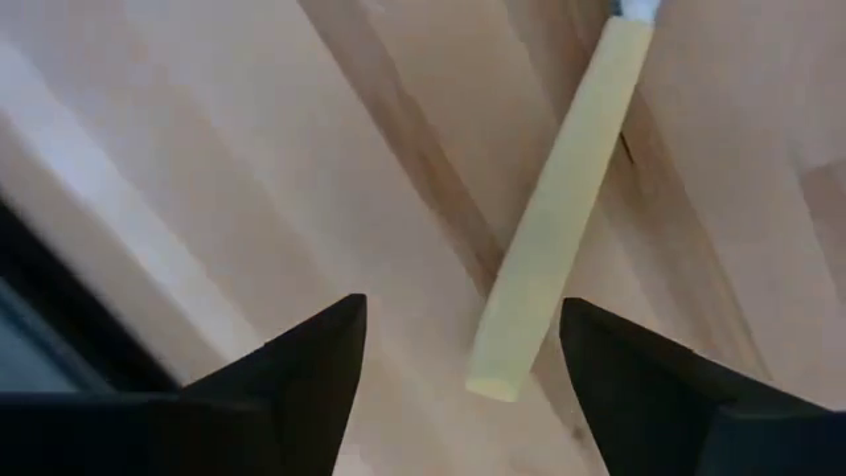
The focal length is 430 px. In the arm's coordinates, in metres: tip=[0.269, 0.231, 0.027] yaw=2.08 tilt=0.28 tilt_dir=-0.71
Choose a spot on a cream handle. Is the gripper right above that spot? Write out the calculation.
Cream handle: pixel (555, 226)
Going straight down, the gripper lands at: (482, 264)
Gap right in the picture ≈ 0.019 m
Gap up in the picture ≈ 0.022 m
Picture right, in the arm's axes = (cos(yaw), sin(yaw)) = (cos(2.08), sin(2.08)) = (-0.487, 0.873)
Picture up, in the arm's axes = (-sin(yaw), cos(yaw)) = (-0.873, -0.487)
Move = gap right * picture right + gap up * picture up = 0.019 * (-0.487, 0.873) + 0.022 * (-0.873, -0.487) = (-0.028, 0.006) m
Target = tip + move = (0.269, 0.231) + (-0.028, 0.006) = (0.241, 0.237) m
Distance to move = sqrt((-0.028)^2 + 0.006^2) = 0.029 m
Lined up (within 0.02 m)? 0.029 >= 0.02, so no
